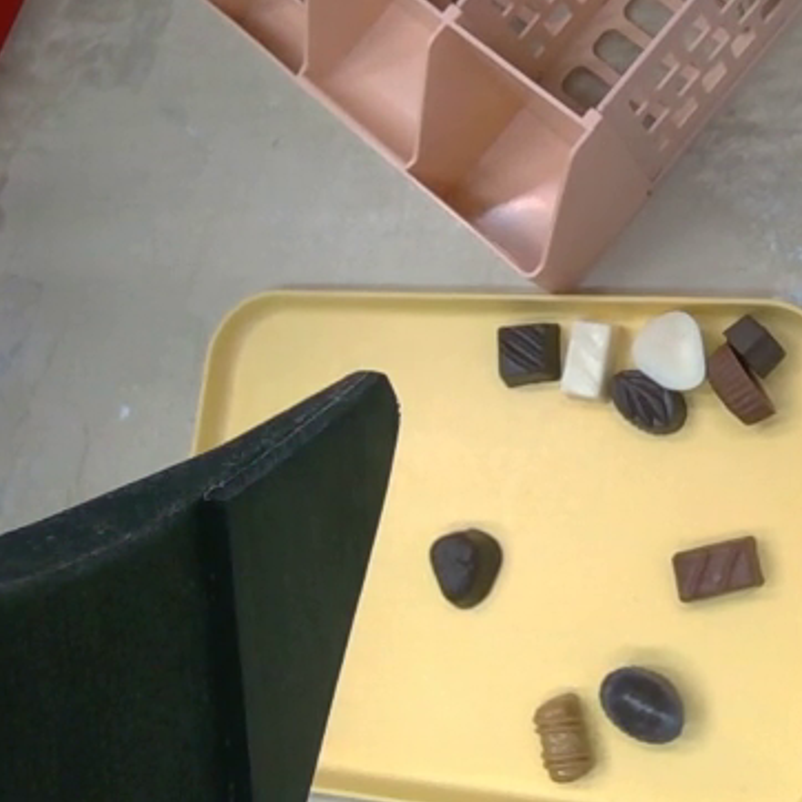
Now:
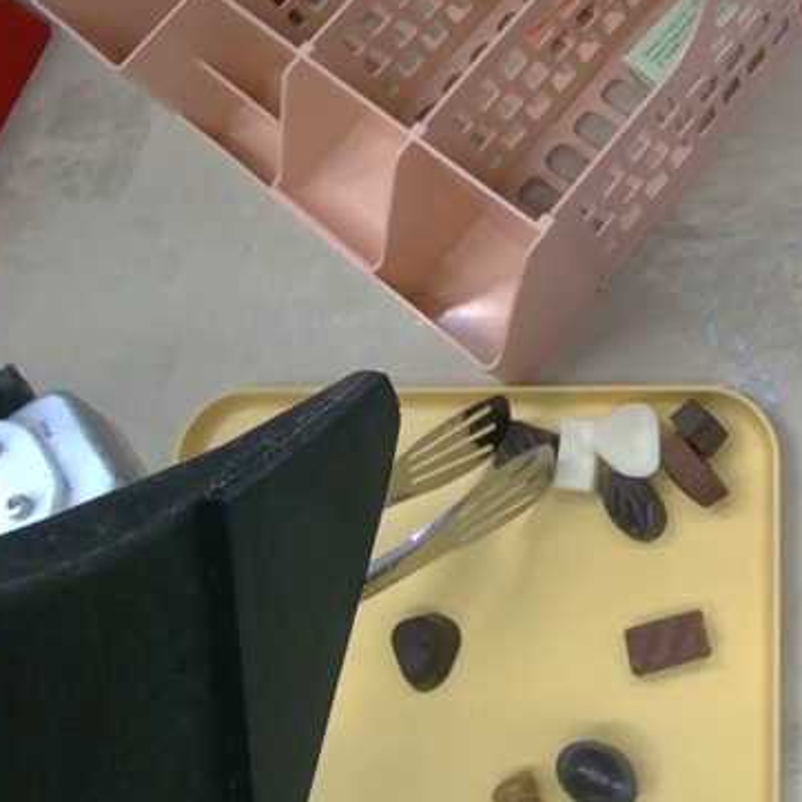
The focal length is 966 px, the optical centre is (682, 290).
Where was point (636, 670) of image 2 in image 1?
[685, 596]
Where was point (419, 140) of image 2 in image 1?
[454, 25]
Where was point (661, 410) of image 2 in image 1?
[711, 324]
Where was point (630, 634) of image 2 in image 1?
[678, 560]
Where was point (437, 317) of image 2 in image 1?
[475, 220]
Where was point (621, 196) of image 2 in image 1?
[675, 89]
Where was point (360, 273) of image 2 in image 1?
[393, 170]
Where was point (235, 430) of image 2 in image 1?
[268, 334]
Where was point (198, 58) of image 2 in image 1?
out of view
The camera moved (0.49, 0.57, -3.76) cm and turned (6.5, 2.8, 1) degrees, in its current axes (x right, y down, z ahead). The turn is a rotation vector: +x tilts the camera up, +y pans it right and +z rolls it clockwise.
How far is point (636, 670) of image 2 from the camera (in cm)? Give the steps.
Match in image 1: (685, 596)
Lens distortion: small
Corrected for the turn = (685, 596) rotated by (-6.5, -2.8, -1) degrees = (643, 722)
Parallax in y = 722 - 670 = 52 px
Pixels from centre = 722 - 290 = 432 px
Depth = (focal length * move down - pixels from centre * move ahead) / parallax = (966 * 0.57 - 432 * (-3.76)) / 52 = (550.62 - (-1624.32)) / 52 = 2174.94 / 52 = 41.8 cm
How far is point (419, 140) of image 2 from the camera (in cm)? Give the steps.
Match in image 1: (454, 25)
Lens distortion: small
Corrected for the turn = (454, 25) rotated by (-6.5, -2.8, -1) degrees = (406, 142)
Parallax in x = 406 - 419 = -13 px
Pixels from centre = 406 - 682 = -276 px
Depth = (focal length * move right - pixels from centre * move ahead) / parallax = (966 * 0.49 - (-276) * (-3.76)) / (-13) = (473.34 - 1037.76) / (-13) = -564.42 / (-13) = 43.4 cm
